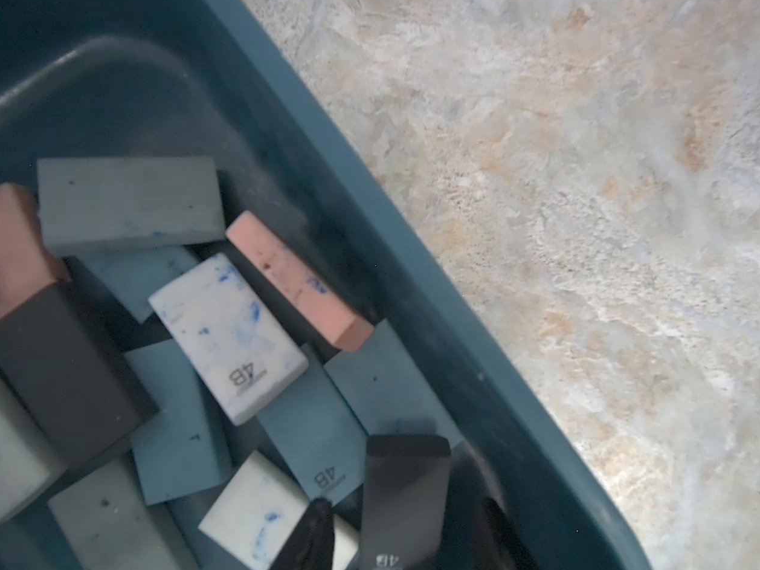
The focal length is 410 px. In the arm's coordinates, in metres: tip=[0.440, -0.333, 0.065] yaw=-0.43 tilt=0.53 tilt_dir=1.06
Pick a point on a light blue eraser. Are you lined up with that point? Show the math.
Light blue eraser: pixel (311, 424)
Going straight down, the gripper lands at: (402, 477)
Offset right in the image ~ -0.027 m
Offset up in the image ~ 0.012 m
Image right, in the arm's axes = (cos(yaw), sin(yaw)) = (cos(-0.43), sin(-0.43)) = (0.909, -0.417)
Image up, in the arm's axes = (-sin(yaw), cos(yaw)) = (0.417, 0.909)
Move = offset right * image right + offset up * image up = -0.027 * (0.909, -0.417) + 0.012 * (0.417, 0.909) = (-0.020, 0.022) m
Goal = tip + move = (0.440, -0.333) + (-0.020, 0.022) = (0.420, -0.311) m
Length of the move = sqrt((-0.020)**2 + 0.022**2) = 0.030 m
Lined up (within 0.02 m)? 0.030 >= 0.02, so no
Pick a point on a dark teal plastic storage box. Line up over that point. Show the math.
Dark teal plastic storage box: pixel (29, 39)
Going straight down, the gripper lands at: (402, 477)
Offset right in the image ~ -0.110 m
Offset up in the image ~ 0.121 m
Image right, in the arm's axes = (cos(yaw), sin(yaw)) = (cos(-0.43), sin(-0.43)) = (0.909, -0.417)
Image up, in the arm's axes = (-sin(yaw), cos(yaw)) = (0.417, 0.909)
Move = offset right * image right + offset up * image up = -0.110 * (0.909, -0.417) + 0.121 * (0.417, 0.909) = (-0.050, 0.156) m
Goal = tip + move = (0.440, -0.333) + (-0.050, 0.156) = (0.390, -0.177) m
Length of the move = sqrt((-0.050)**2 + 0.156**2) = 0.164 m
Lined up to begin with (within 0.02 m)? 0.164 >= 0.02, so no
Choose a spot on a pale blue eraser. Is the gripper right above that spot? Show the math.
Pale blue eraser: pixel (383, 387)
Going straight down, the gripper lands at: (402, 477)
Offset right in the image ~ -0.006 m
Offset up in the image ~ 0.022 m
Image right, in the arm's axes = (cos(yaw), sin(yaw)) = (cos(-0.43), sin(-0.43)) = (0.909, -0.417)
Image up, in the arm's axes = (-sin(yaw), cos(yaw)) = (0.417, 0.909)
Move = offset right * image right + offset up * image up = -0.006 * (0.909, -0.417) + 0.022 * (0.417, 0.909) = (0.004, 0.022) m
Goal = tip + move = (0.440, -0.333) + (0.004, 0.022) = (0.444, -0.311) m
Length of the move = sqrt(0.004**2 + 0.022**2) = 0.022 m
Lined up (within 0.02 m)? 0.022 >= 0.02, so no
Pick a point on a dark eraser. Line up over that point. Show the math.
Dark eraser: pixel (61, 361)
Going straight down, the gripper lands at: (402, 477)
Offset right in the image ~ -0.094 m
Offset up in the image ~ 0.032 m
Image right, in the arm's axes = (cos(yaw), sin(yaw)) = (cos(-0.43), sin(-0.43)) = (0.909, -0.417)
Image up, in the arm's axes = (-sin(yaw), cos(yaw)) = (0.417, 0.909)
Move = offset right * image right + offset up * image up = -0.094 * (0.909, -0.417) + 0.032 * (0.417, 0.909) = (-0.072, 0.068) m
Goal = tip + move = (0.440, -0.333) + (-0.072, 0.068) = (0.368, -0.265) m
Length of the move = sqrt((-0.072)**2 + 0.068**2) = 0.099 m
Lined up to begin with (within 0.02 m)? 0.099 >= 0.02, so no
